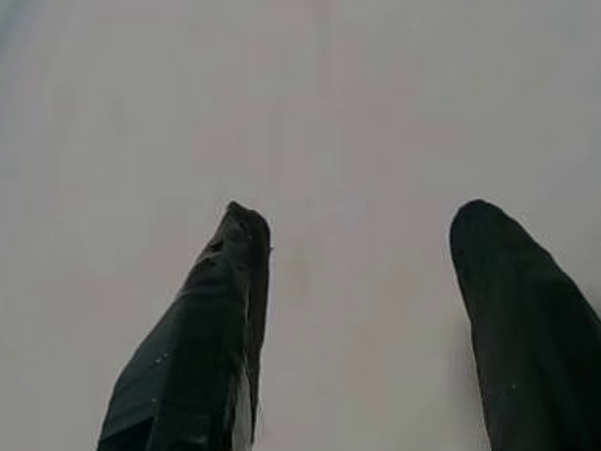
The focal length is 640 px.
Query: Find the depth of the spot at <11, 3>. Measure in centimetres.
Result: 85 centimetres
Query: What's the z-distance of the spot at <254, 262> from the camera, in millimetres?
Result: 92 millimetres
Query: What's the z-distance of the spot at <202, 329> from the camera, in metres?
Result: 0.07 metres
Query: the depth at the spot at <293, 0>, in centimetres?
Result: 33 centimetres
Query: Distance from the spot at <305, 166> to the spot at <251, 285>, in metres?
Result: 0.20 metres
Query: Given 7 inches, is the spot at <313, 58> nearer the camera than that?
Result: no
